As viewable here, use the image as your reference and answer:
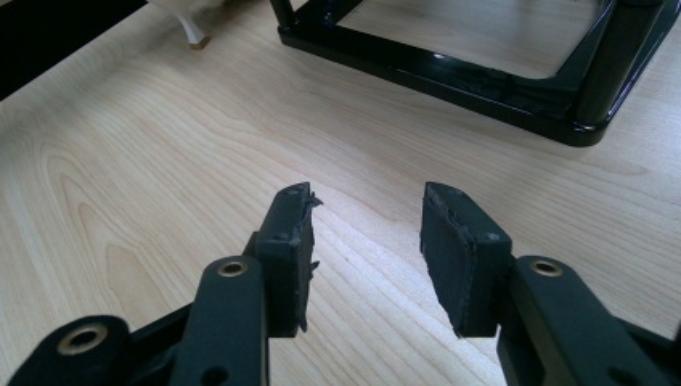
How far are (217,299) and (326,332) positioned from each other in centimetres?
12.1

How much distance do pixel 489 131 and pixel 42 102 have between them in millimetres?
451

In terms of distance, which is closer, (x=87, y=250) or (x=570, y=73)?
(x=570, y=73)

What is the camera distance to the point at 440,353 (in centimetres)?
15.4

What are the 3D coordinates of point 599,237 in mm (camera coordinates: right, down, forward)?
(123, 21, 164)

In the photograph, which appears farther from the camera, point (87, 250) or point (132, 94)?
point (132, 94)

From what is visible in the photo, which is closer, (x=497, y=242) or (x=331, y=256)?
(x=497, y=242)

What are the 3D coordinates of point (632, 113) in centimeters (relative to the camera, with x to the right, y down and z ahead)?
(16.6, -4.5, 19.6)

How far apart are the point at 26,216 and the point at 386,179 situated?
28.8 cm

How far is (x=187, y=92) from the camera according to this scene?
31.9 cm

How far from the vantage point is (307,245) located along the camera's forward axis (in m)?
0.09

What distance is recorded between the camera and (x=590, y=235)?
6.51 inches

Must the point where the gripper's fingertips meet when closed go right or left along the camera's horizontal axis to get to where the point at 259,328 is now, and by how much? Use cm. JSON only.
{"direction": "left", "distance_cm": 2.2}

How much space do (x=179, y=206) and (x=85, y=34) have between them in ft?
1.28

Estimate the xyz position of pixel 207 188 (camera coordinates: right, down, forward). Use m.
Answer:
(-0.092, -0.003, 0.244)

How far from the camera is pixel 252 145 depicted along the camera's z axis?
25.8 cm

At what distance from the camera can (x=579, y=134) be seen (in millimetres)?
187

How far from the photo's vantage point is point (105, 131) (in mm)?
317

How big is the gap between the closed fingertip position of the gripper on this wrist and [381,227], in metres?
0.09

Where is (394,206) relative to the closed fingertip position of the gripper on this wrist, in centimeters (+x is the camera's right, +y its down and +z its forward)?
(2.2, 0.1, 8.8)

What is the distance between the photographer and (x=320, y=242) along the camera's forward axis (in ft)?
0.65

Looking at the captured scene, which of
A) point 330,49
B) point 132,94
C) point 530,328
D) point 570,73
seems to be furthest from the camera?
point 132,94

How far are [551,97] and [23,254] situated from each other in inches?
14.64

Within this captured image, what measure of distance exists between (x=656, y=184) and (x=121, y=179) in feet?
1.13

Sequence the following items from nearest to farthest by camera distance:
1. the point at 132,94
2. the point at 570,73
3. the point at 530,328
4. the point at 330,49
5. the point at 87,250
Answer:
1. the point at 530,328
2. the point at 570,73
3. the point at 87,250
4. the point at 330,49
5. the point at 132,94

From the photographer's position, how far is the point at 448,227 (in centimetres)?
8.4

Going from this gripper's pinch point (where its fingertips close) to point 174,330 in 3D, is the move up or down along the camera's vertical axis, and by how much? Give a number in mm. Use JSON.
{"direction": "down", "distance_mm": 19}
